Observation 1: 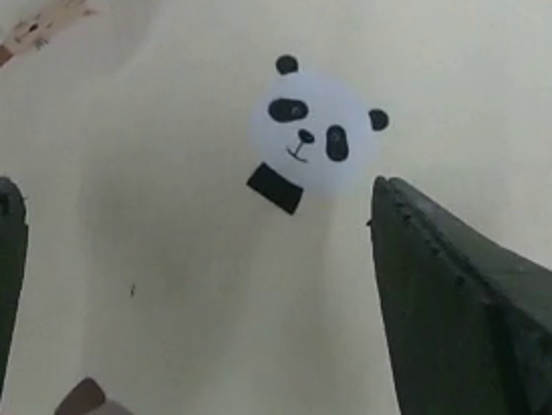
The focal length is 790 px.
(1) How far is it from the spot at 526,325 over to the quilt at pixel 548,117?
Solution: approximately 98 millimeters
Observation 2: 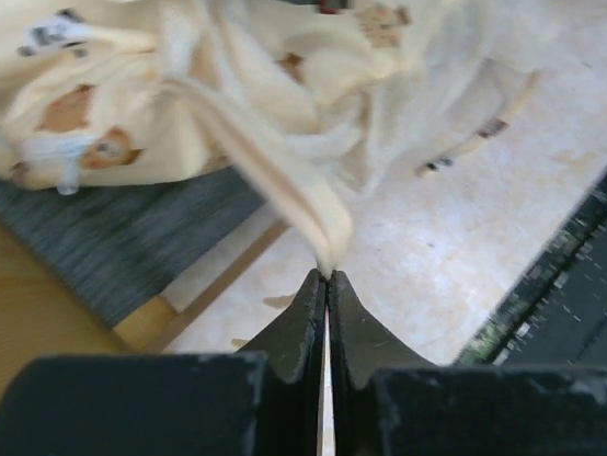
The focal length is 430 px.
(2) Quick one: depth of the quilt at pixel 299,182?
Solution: approximately 148 millimeters
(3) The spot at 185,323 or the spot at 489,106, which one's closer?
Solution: the spot at 185,323
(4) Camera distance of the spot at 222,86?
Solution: approximately 219 millimeters
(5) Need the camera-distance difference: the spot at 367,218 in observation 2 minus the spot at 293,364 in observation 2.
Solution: approximately 301 millimeters
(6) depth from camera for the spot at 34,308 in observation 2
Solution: approximately 217 millimeters
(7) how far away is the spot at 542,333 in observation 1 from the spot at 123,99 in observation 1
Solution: approximately 119 millimeters
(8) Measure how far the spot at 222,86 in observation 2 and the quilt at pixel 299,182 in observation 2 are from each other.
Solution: approximately 99 millimeters
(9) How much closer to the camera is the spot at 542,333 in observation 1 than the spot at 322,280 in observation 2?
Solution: 53 millimeters
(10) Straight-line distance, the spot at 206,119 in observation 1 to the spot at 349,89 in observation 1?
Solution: approximately 33 millimeters
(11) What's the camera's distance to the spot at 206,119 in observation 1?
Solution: approximately 177 millimeters
